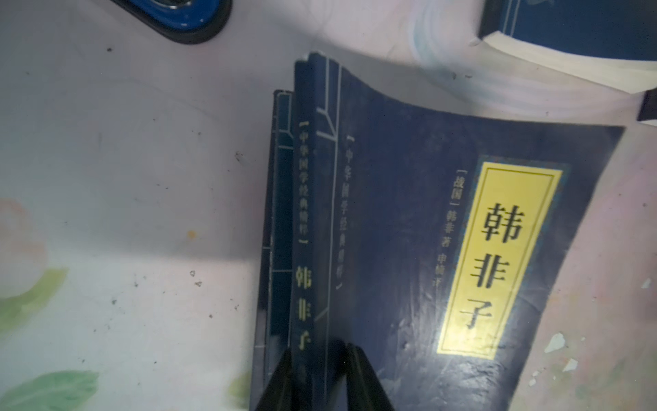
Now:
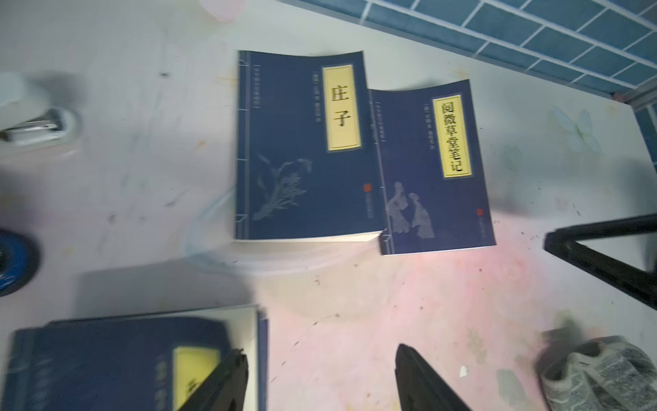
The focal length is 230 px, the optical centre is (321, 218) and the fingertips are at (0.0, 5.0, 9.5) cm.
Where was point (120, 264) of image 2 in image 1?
[332, 35]
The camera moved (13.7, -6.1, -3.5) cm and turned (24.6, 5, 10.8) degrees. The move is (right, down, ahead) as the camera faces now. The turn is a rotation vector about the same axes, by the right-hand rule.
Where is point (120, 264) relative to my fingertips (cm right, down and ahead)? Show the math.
Same point in image 1: (332, 35)
Lens distortion: small
Corrected for the turn = (332, 35) rotated by (-24.6, -5, -10.8) degrees = (292, 163)
Shift in x = 292 - 120 = 172 px
Pixels from centre = 292 - 321 = -29 px
Depth = (focal length * move right - pixels from centre * move ahead) / shift = (230 * 13.7 - (-29) * (-3.5)) / 172 = (3151 - 101.5) / 172 = 3049.5 / 172 = 17.7 cm
Right of the camera ≈ -15.4 cm
Down from the camera ≈ 3.2 cm
From the fingertips = (right, down, depth) - fingertips = (-15.4, 3.2, 17.7) - (0.0, 5.0, 9.5) = (-15.4, -1.8, 8.2) cm
Is that point where the fingertips would close? no
